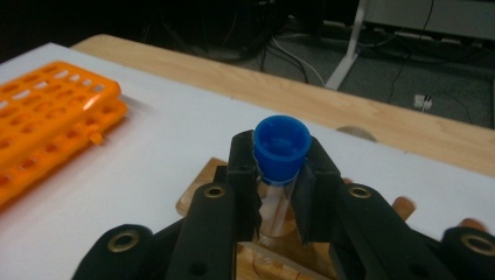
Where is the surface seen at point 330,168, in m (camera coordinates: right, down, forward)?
(0.026, 0.009, 0.077)

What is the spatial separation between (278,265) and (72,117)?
226mm

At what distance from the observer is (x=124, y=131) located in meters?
0.291

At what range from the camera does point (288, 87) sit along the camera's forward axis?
1.215 ft

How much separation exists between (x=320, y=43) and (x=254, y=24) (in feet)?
1.721

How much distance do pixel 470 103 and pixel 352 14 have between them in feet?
3.212

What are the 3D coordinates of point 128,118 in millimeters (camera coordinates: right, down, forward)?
(-143, -26, 306)

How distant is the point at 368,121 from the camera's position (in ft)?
1.022

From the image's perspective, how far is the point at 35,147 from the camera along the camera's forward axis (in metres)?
0.223

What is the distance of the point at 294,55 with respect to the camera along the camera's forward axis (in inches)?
65.56

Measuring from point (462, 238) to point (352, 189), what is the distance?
26mm

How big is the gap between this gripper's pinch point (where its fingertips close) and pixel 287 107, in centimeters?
23.4

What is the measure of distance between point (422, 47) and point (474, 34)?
0.439 m

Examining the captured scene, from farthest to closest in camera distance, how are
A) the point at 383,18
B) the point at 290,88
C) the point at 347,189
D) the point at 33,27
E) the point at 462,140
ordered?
the point at 383,18 → the point at 33,27 → the point at 290,88 → the point at 462,140 → the point at 347,189

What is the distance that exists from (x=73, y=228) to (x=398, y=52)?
1887mm

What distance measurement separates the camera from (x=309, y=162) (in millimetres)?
81

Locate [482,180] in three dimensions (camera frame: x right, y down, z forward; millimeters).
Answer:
(207, 36, 222)

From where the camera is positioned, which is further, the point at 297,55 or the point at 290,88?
the point at 297,55

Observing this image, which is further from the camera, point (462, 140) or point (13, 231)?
point (462, 140)

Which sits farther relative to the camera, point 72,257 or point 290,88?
point 290,88

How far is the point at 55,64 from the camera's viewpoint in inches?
12.22

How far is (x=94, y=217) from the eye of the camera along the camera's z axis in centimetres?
21.6

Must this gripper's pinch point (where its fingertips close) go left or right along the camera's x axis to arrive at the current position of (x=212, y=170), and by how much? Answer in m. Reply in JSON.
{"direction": "left", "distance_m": 0.027}

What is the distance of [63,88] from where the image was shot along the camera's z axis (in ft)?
0.898

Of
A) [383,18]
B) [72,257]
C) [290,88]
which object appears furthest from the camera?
[383,18]

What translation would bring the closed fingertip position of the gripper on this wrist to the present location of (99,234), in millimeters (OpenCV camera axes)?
(-129, 70, 93)

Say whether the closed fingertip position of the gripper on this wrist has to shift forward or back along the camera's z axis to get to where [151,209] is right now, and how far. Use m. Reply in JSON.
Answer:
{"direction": "forward", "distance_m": 0.106}
